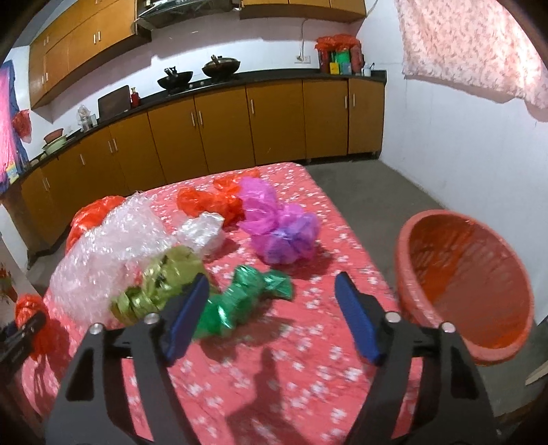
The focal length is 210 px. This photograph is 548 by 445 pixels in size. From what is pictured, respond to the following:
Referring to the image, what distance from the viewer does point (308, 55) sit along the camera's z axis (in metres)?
1.55

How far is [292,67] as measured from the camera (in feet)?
5.29

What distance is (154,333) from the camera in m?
0.06

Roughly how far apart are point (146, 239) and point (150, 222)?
0.91 inches

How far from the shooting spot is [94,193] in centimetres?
142.6

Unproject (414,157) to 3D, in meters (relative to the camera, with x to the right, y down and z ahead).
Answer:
(1.076, -0.505, 1.272)

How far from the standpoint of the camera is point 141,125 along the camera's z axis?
4.056 feet

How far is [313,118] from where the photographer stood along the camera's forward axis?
1454 millimetres

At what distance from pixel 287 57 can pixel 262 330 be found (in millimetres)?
2183

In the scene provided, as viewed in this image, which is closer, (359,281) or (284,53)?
(359,281)

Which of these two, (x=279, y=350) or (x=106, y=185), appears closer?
(x=279, y=350)

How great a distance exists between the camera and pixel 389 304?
17.6 cm

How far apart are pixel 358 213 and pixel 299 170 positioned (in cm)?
83.5

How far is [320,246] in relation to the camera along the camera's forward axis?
0.830 ft

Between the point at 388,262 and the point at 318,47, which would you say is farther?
the point at 318,47

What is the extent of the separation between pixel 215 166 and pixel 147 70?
1304mm

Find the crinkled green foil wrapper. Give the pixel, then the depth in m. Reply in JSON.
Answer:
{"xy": [240, 301], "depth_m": 0.161}

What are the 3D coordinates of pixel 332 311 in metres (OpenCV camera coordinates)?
(0.056, 0.083, 0.181)
